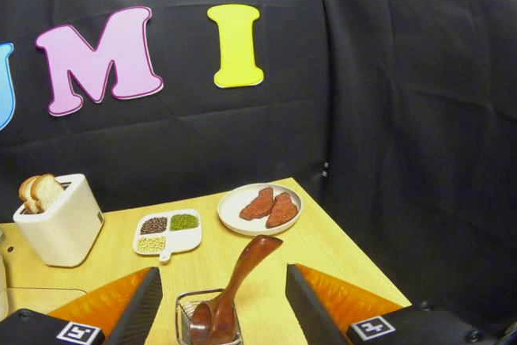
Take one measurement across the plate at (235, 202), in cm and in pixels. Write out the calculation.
True size ≈ 20.7 cm
Opposite edges: (216, 211), (303, 207)
Size in the image = √((303 - 216)² + (211 - 207)²) = 87 px
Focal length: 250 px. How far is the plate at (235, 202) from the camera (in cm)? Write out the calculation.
Distance from the camera = focal length × true size / size in the image = 250 × 20.7 / 87 = 59.5 cm
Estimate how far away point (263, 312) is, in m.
0.327
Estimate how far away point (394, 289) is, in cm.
29.7
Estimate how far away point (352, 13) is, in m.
0.646
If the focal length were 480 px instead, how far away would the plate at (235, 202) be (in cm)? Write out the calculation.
Distance from the camera = focal length × true size / size in the image = 480 × 20.7 / 87 = 114.2 cm
